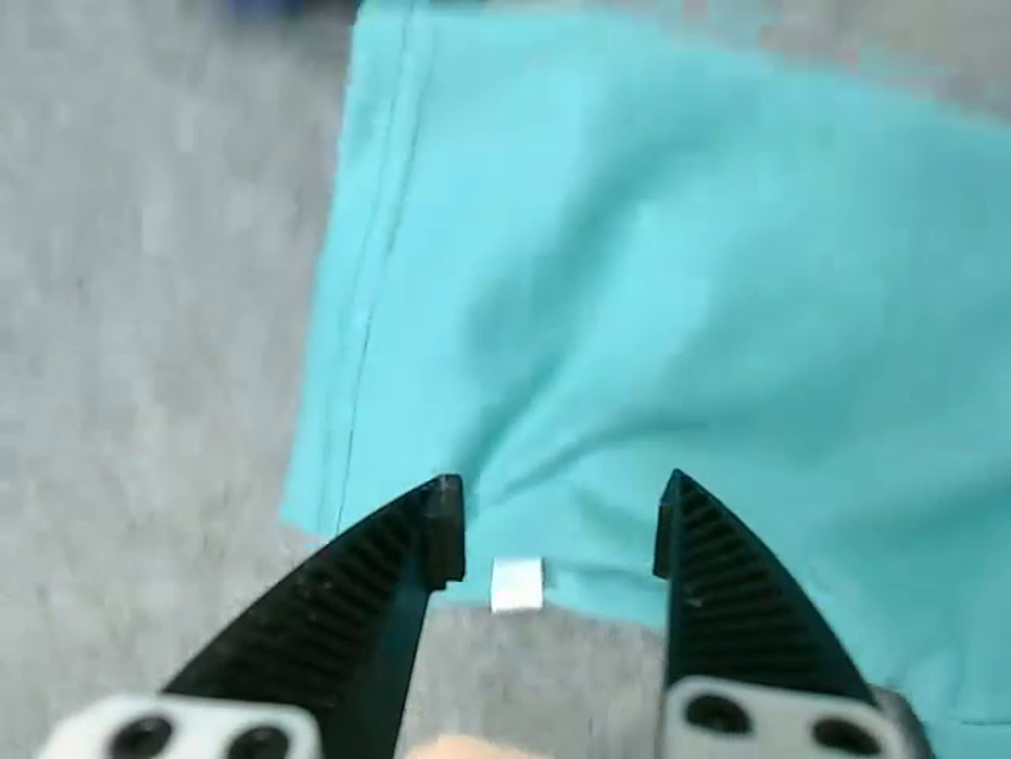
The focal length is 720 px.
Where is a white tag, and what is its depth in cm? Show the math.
Position in the image: (517, 577)
Endpoints: (492, 585), (542, 585)
Apparent size = 542 - 492 = 50 px
Real size: about 1.4 cm
Distance from the camera = focal length * real size / apparent size = 720 * 1.4 / 50 = 20.2 cm
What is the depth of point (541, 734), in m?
0.202
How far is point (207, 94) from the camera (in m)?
0.185
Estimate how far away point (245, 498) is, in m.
0.199
